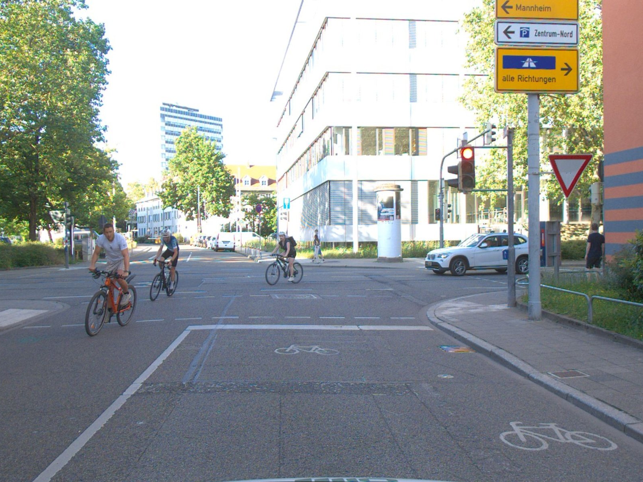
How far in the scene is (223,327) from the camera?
11093mm

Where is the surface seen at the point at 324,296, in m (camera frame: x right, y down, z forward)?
(0.08, 1.35, 16.58)

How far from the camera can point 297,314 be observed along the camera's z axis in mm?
12878

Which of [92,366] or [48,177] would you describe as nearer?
[92,366]

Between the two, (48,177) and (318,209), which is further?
(318,209)

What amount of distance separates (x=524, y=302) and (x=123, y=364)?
810 centimetres

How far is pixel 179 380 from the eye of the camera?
717 centimetres

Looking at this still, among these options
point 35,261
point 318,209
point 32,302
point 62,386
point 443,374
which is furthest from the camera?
point 318,209

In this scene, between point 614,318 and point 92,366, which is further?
point 614,318

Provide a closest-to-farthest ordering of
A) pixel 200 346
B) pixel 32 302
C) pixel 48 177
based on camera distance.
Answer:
pixel 200 346, pixel 32 302, pixel 48 177

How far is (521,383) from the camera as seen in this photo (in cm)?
720

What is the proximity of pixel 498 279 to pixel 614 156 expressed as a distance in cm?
633

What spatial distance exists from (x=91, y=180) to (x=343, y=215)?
17.9m

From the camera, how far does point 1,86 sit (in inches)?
1202

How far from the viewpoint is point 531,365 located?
7935 millimetres

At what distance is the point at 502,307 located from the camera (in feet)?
44.0

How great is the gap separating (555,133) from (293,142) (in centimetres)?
3544

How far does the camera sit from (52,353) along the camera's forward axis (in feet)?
30.2

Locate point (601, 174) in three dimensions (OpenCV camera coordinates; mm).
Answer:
(8121, -1840, 18936)

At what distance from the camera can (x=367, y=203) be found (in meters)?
47.5

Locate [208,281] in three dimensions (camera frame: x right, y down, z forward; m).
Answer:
(-3.83, 1.32, 21.99)

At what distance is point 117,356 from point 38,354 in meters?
1.53

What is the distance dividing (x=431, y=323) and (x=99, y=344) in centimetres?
588
